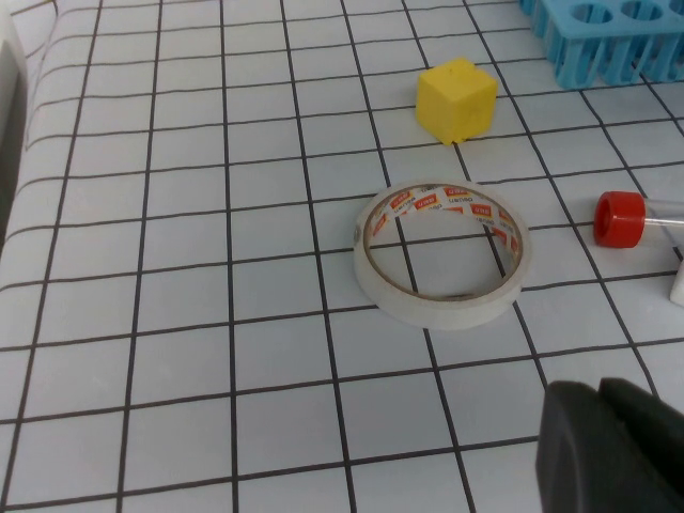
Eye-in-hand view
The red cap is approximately three centimetres in width.
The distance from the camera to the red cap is thirty-six centimetres.
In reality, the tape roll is nine centimetres wide.
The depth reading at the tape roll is thirty-three centimetres.
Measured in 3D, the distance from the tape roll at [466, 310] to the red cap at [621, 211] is eleven centimetres.
